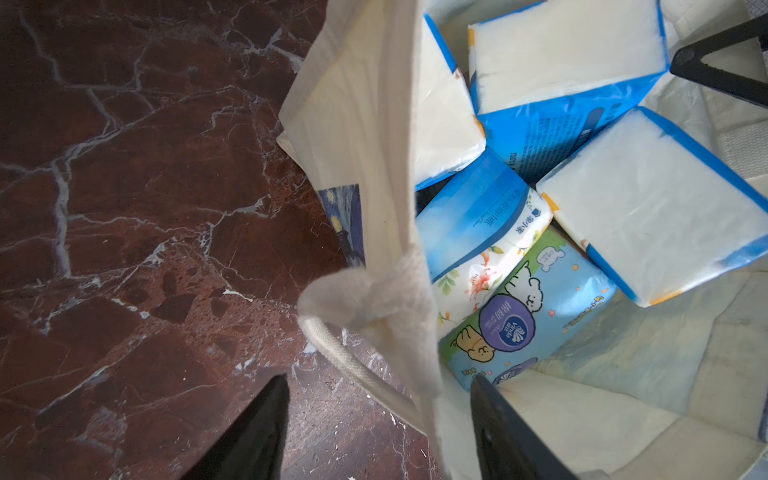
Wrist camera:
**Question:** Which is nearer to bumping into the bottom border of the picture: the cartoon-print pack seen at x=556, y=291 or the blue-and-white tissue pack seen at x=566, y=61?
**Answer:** the cartoon-print pack

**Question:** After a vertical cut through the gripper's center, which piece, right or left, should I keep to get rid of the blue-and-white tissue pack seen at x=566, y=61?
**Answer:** left

